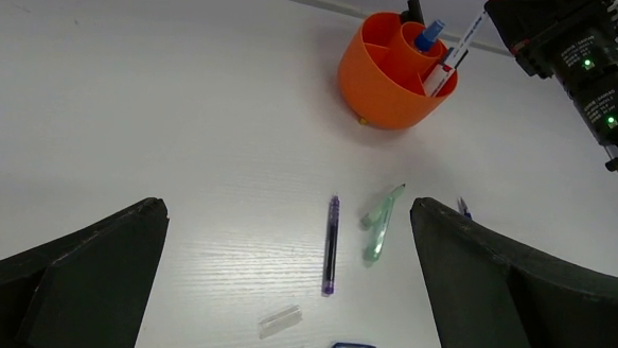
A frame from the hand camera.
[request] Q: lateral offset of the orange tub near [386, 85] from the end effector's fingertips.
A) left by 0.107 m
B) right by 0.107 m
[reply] B
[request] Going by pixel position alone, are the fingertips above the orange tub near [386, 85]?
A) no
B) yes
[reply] A
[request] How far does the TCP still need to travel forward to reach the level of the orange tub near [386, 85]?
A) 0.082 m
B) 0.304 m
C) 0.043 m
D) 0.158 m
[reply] B
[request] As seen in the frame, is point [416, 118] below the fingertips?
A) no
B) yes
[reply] A
